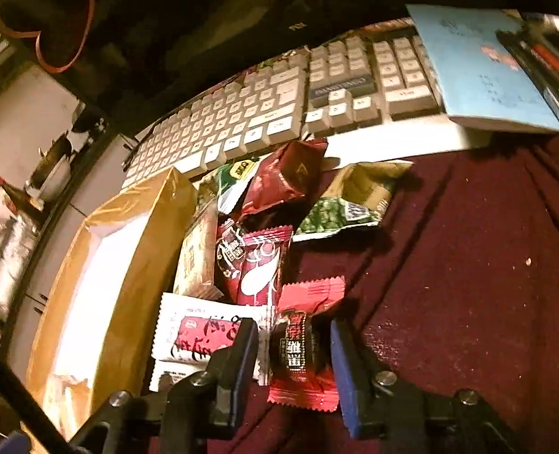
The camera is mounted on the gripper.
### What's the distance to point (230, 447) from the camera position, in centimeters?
10.6 cm

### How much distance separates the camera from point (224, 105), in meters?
0.275 m

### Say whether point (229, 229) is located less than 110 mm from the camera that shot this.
no

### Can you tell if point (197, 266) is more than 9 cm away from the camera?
yes

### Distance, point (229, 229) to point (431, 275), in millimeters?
119 mm

